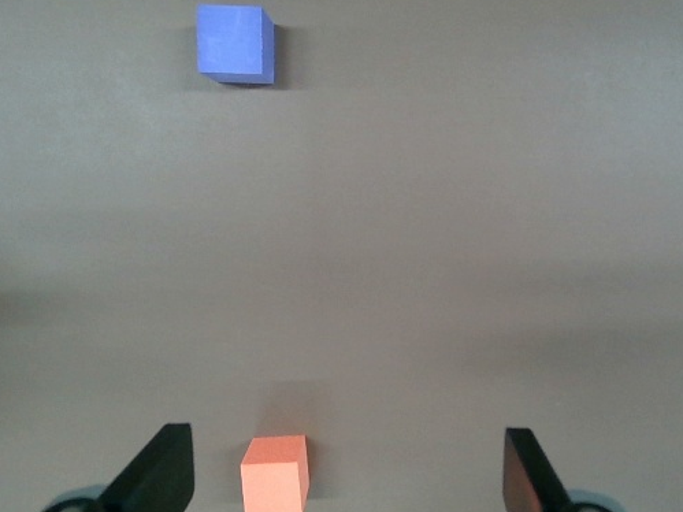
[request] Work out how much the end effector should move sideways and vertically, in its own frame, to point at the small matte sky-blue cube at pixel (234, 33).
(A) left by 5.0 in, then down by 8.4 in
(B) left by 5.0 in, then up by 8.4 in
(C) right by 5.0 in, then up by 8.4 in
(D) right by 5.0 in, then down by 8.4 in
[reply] B
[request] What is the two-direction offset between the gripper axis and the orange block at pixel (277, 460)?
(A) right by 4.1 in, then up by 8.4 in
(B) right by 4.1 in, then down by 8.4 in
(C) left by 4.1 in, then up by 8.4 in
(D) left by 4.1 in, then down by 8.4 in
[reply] D
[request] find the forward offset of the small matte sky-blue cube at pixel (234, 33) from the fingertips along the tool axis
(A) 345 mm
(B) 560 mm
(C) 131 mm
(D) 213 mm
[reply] A
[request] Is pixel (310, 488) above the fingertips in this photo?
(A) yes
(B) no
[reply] B
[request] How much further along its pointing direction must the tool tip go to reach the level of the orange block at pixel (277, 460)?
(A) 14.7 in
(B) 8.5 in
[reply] A
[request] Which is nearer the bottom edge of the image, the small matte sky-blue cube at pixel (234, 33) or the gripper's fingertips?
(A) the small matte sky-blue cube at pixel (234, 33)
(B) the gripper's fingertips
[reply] B
